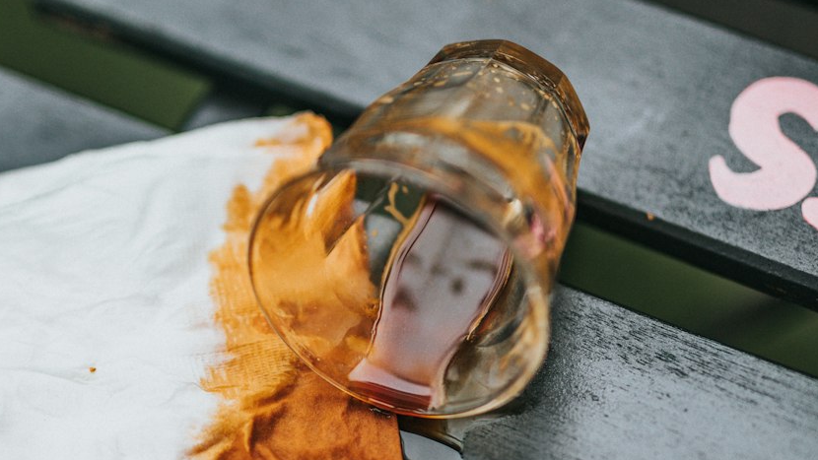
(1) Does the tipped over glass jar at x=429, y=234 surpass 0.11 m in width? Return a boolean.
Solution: false
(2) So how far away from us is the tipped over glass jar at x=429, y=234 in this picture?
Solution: about 0.320 m
